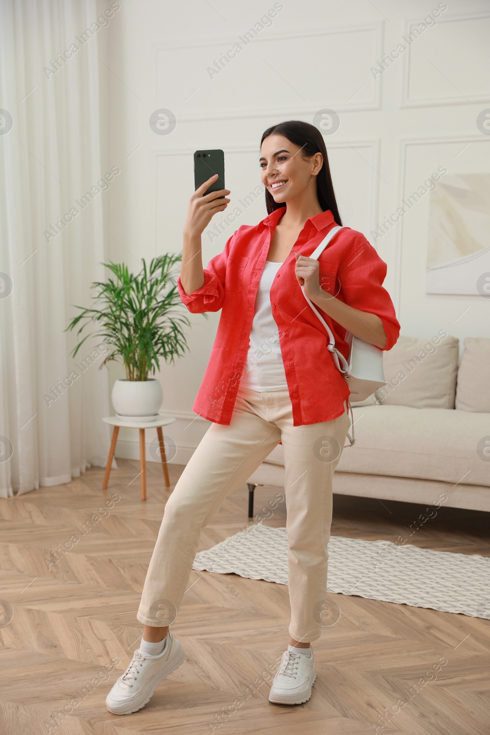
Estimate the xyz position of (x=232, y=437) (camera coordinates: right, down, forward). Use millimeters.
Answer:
(-32, 173, 1597)

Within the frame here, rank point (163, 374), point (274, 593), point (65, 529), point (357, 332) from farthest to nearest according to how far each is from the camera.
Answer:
point (163, 374) > point (65, 529) > point (274, 593) > point (357, 332)

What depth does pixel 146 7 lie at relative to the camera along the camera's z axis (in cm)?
426

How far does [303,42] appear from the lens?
3.94 m

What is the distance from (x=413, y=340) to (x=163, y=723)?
263cm

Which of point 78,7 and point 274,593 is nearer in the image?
point 274,593

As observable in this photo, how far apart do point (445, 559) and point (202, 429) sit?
2025 millimetres

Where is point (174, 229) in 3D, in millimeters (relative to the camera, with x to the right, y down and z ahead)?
(-482, -940, 4367)

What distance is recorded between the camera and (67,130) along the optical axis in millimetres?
3971

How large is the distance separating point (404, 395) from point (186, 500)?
225cm

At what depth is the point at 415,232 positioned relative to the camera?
12.7 feet

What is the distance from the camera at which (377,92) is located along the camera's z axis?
3.81 meters

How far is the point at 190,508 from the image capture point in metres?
1.53

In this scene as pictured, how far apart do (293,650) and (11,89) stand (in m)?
3.19

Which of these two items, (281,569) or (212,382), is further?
(281,569)

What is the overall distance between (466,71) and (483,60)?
0.10m

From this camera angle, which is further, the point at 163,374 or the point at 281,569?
the point at 163,374

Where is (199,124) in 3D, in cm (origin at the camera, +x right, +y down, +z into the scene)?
(-30, -161, 424)

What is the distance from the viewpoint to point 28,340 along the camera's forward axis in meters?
3.64

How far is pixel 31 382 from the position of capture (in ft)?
12.1

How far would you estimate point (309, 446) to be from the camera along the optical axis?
1.56 m

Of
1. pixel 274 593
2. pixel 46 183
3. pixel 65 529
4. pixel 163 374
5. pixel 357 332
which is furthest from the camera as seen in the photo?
pixel 163 374

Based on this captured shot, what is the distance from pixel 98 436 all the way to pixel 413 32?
3.16 metres
